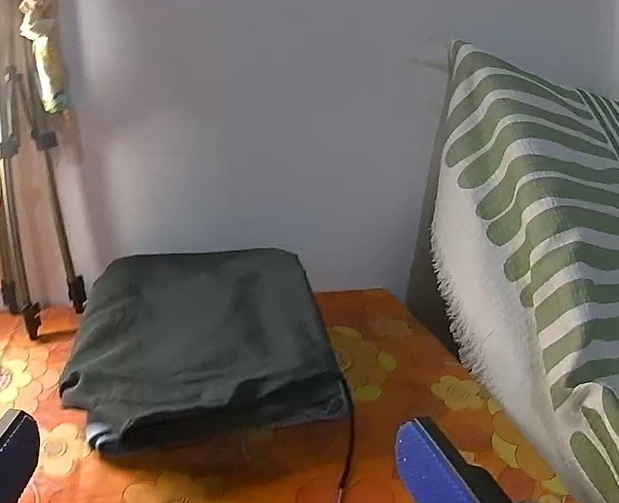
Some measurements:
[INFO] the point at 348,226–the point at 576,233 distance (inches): 12.9
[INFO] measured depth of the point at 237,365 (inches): 14.0
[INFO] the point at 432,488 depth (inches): 3.4
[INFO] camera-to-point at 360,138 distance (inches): 23.9
